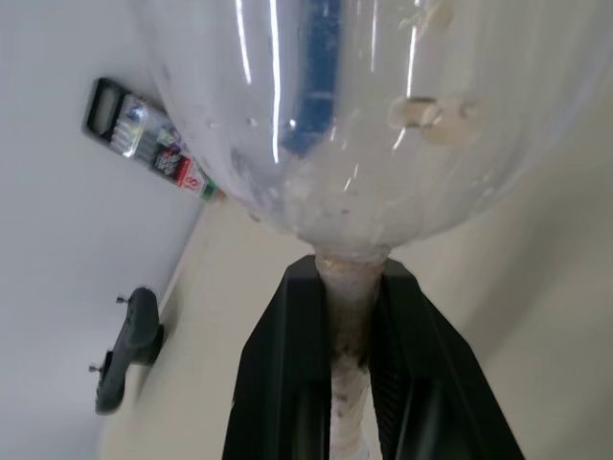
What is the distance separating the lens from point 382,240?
0.065m

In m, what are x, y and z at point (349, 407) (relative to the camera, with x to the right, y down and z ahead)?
(0.010, 0.040, 0.084)

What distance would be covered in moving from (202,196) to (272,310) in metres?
0.432

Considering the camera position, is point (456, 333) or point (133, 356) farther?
point (133, 356)

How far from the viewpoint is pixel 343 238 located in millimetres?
65

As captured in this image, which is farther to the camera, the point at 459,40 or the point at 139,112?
the point at 139,112

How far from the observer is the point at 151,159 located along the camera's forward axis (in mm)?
478

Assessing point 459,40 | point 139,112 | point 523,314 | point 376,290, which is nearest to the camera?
point 459,40

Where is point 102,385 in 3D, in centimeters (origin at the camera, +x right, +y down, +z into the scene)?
(-30.1, 23.4, 56.0)

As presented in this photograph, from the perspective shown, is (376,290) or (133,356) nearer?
(376,290)

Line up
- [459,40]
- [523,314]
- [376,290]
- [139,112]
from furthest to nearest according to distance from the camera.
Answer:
[139,112]
[523,314]
[376,290]
[459,40]

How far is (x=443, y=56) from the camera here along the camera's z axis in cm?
5.4

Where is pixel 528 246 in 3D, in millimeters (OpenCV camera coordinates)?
(75, 6, 125)

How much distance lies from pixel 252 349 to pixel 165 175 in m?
0.454

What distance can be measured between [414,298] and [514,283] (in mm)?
74

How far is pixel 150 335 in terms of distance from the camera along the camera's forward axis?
49.7 cm

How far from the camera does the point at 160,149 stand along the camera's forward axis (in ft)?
1.542

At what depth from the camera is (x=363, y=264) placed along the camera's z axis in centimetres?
7.0

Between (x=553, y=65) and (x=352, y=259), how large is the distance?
1.97 inches

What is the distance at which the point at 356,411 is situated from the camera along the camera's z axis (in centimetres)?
8.6

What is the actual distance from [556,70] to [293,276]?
0.207 feet

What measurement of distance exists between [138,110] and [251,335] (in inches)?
18.95

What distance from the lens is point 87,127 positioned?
49.3 centimetres
